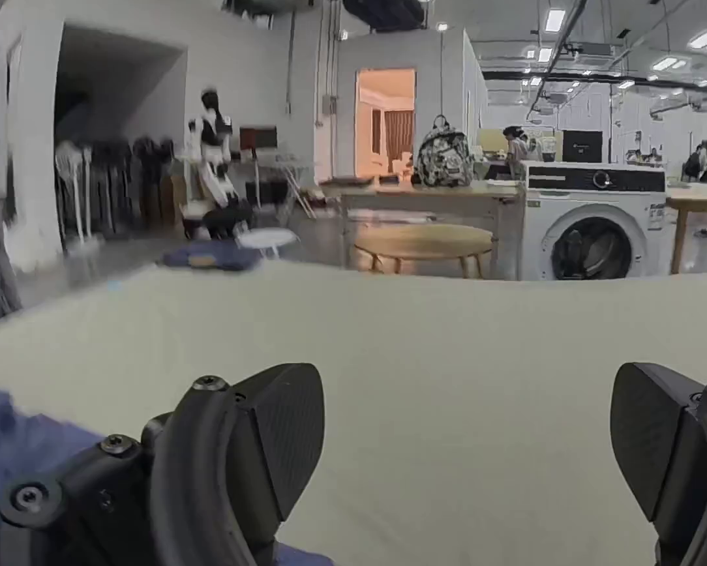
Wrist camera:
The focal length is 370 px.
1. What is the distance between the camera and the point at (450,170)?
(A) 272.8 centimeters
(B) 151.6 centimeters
(B) 151.6 centimeters
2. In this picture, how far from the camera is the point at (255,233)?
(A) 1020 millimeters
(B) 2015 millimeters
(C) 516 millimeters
(B) 2015 millimeters
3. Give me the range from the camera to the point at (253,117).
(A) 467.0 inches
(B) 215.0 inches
(B) 215.0 inches
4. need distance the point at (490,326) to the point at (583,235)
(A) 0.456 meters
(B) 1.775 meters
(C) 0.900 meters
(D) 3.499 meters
(C) 0.900 meters
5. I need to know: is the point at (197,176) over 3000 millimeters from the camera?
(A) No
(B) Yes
(B) Yes
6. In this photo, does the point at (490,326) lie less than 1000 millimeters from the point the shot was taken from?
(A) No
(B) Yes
(B) Yes
